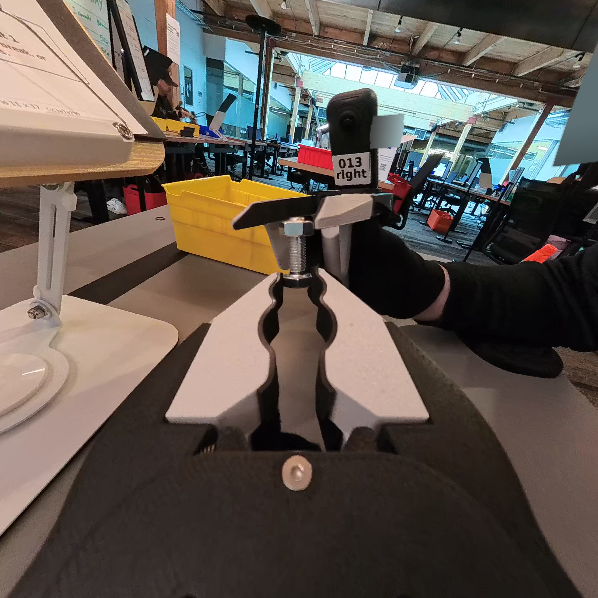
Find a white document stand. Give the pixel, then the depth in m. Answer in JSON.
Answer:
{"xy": [81, 356], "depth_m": 0.217}

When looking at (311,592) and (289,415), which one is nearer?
(311,592)

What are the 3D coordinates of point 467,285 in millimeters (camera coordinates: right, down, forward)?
(208, -17, 311)

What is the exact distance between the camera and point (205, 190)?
470 mm

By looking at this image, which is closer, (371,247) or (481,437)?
(481,437)

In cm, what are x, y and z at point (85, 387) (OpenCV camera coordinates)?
(-16.6, 6.9, 19.5)

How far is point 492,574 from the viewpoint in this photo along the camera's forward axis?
38 mm

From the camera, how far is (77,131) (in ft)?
0.444

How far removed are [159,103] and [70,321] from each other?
3290 mm

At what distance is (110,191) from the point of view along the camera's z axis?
242.9cm

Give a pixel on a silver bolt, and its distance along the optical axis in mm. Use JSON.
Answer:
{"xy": [297, 255], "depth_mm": 133}

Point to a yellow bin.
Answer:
(226,220)

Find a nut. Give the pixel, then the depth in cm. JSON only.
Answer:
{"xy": [296, 226], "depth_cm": 12.8}

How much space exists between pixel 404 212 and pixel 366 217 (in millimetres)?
2422

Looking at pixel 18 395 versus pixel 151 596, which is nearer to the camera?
pixel 151 596

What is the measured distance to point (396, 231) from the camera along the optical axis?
397.6cm

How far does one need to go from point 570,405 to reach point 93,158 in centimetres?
50.2

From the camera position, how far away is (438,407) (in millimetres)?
65

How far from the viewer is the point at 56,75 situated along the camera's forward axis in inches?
6.27

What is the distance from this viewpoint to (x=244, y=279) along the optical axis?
0.386m

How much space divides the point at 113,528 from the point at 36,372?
0.727 ft
